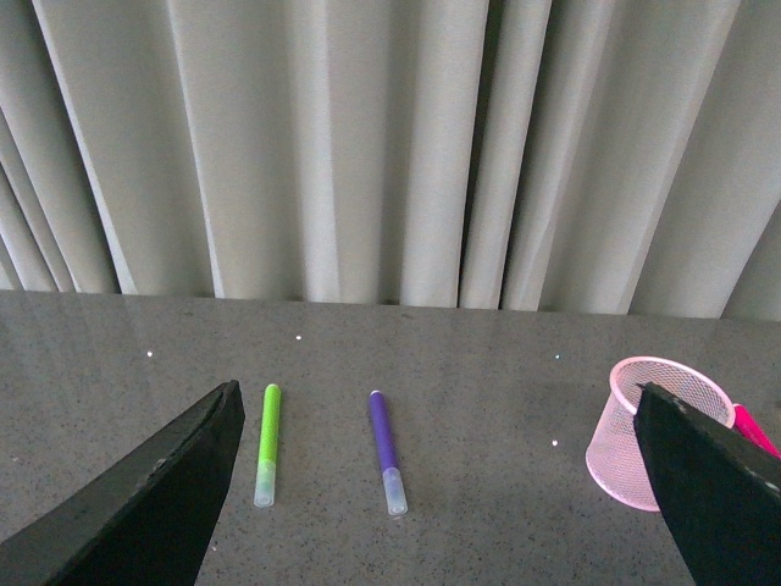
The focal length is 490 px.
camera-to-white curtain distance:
0.589 m
